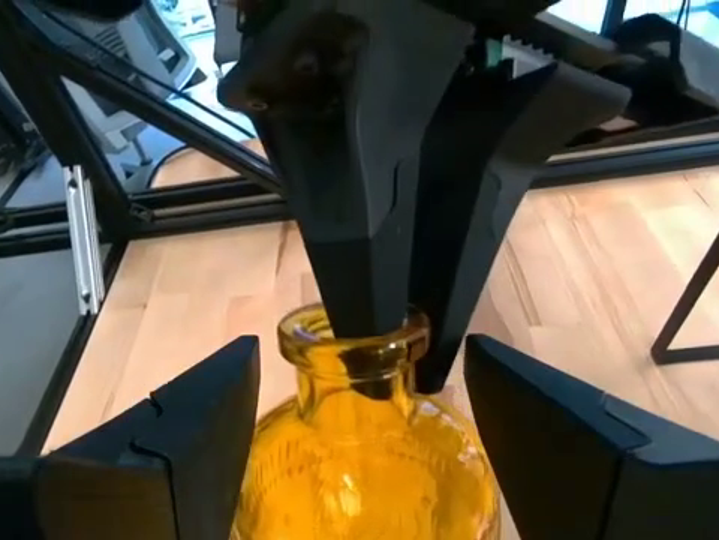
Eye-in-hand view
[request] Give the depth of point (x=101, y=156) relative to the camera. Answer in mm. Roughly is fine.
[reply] 489 mm
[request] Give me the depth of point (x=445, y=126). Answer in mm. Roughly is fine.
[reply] 119 mm
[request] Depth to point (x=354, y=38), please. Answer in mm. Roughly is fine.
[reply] 83 mm
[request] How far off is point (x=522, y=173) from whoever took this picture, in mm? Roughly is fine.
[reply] 115 mm
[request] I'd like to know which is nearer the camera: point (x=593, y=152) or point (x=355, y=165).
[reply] Point (x=355, y=165)
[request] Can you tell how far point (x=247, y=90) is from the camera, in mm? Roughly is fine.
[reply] 106 mm
